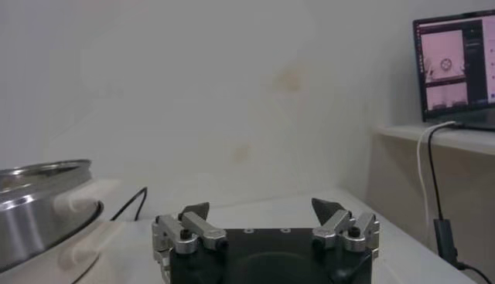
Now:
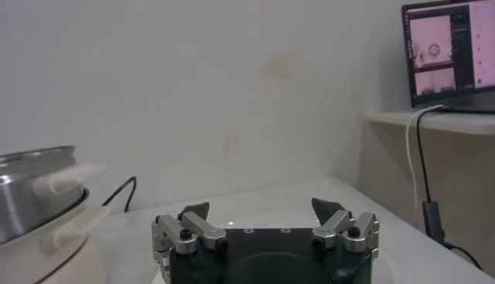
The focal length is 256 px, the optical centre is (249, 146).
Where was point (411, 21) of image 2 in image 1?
[423, 36]
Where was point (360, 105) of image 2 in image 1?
[370, 118]
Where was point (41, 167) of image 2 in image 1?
[61, 184]
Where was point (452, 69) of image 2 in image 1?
[464, 83]
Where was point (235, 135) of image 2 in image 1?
[245, 147]
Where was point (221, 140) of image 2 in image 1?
[231, 152]
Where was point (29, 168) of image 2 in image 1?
[49, 186]
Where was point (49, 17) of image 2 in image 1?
[68, 32]
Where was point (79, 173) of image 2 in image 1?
[96, 190]
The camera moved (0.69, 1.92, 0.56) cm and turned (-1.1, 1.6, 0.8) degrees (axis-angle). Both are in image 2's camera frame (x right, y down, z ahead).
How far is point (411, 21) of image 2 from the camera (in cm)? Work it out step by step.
Match in image 1: (423, 36)
Lens distortion: small
Without the rotation = (423, 36) rotated by (1.1, -1.6, -0.8) degrees = (413, 30)
Shift in y = 30 - 21 = 9 px, too small to triangulate
Depth: about 61.3 cm
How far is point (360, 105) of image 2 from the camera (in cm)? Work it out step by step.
Match in image 1: (370, 118)
Lens distortion: small
Without the rotation = (370, 118) rotated by (1.1, -1.6, -0.8) degrees = (361, 112)
Shift in y = 112 - 105 = 7 px, too small to triangulate
Depth: about 71.7 cm
